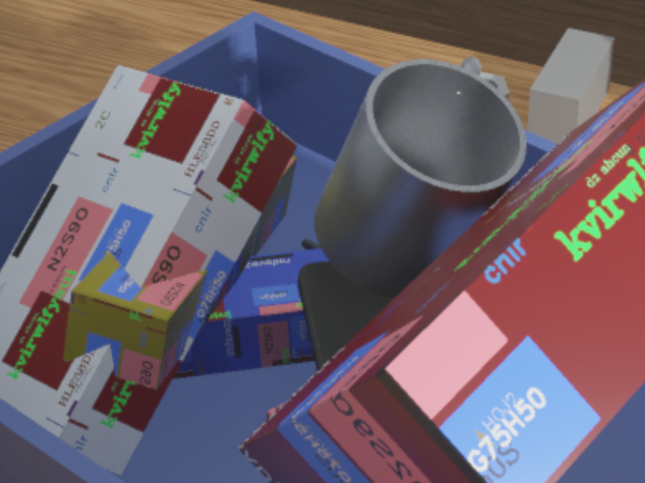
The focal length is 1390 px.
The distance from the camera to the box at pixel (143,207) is 0.616 meters.
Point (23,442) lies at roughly 0.562 meters from the camera.
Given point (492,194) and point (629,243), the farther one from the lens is point (492,194).
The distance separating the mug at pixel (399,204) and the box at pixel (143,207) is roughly 0.111 meters.
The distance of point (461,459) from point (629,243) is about 0.094 meters.
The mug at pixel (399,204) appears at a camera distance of 0.603 meters.
